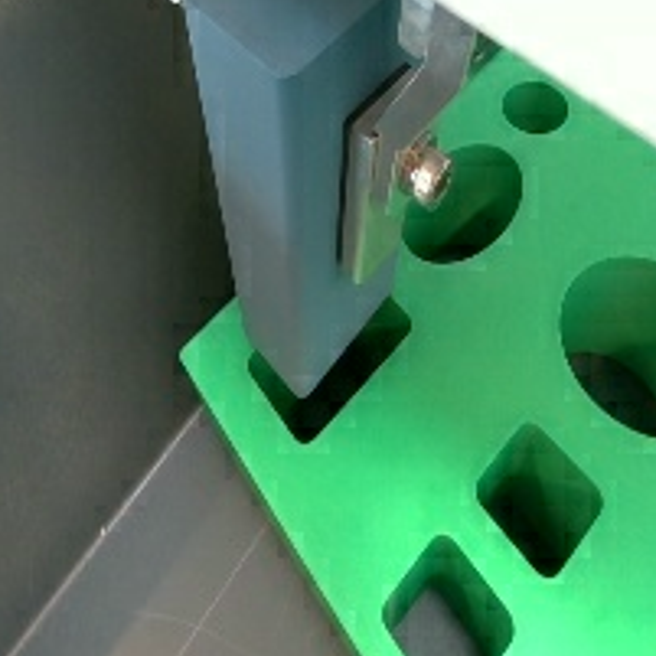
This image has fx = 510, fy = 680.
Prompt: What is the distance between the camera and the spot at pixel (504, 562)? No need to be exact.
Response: 15 centimeters.

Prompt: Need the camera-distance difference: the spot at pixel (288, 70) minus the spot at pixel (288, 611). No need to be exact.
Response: -10 centimeters.

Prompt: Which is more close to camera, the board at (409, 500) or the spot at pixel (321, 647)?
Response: The board at (409, 500).

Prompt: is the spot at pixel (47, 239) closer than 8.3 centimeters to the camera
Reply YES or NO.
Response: NO.

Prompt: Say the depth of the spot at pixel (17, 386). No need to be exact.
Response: 17 centimeters.

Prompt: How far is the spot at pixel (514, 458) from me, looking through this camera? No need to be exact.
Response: 17 centimeters.

